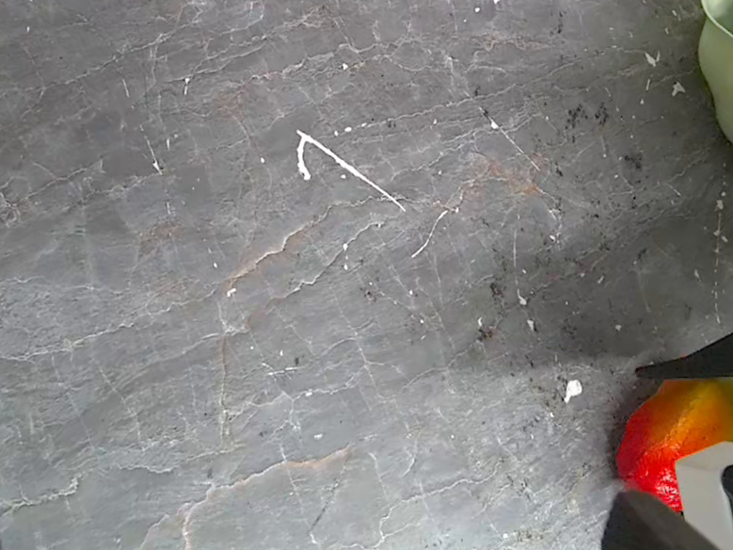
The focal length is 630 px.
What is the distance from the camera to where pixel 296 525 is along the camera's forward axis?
1.012 ft

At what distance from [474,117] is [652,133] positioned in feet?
0.400

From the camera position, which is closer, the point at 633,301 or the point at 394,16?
the point at 394,16

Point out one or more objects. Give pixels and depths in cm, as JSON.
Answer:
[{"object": "desk", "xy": [87, 132], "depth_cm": 29.2}]

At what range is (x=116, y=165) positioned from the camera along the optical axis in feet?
0.967

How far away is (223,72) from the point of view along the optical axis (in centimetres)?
31.8

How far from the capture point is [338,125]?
0.336 meters

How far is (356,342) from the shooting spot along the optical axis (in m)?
0.327

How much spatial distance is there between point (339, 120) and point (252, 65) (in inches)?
2.12

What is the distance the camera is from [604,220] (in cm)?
38.5

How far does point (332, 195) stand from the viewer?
1.085ft

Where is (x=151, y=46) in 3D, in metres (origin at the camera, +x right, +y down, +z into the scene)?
(-0.112, -0.111, 0.306)

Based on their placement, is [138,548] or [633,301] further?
[633,301]

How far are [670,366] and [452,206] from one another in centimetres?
12.8

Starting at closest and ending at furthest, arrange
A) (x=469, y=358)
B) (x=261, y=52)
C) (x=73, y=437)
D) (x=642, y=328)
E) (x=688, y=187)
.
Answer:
(x=73, y=437), (x=261, y=52), (x=469, y=358), (x=642, y=328), (x=688, y=187)

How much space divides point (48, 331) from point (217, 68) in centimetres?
14.6

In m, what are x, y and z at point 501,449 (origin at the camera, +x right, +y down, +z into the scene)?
(0.066, 0.080, 0.347)

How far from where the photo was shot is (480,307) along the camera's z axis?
352 millimetres
